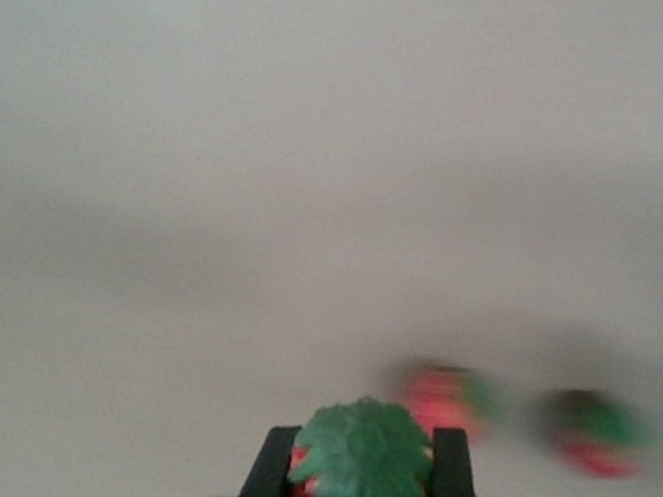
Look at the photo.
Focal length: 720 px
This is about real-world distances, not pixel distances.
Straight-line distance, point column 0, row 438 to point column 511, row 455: 22.5 centimetres.
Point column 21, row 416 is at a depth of 33.8 centimetres.
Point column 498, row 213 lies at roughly 27.7 centimetres from the camera.
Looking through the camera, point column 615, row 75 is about 25.4 centimetres away.
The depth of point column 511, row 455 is 30.6 centimetres.
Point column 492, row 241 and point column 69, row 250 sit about 17.3 centimetres from each other.
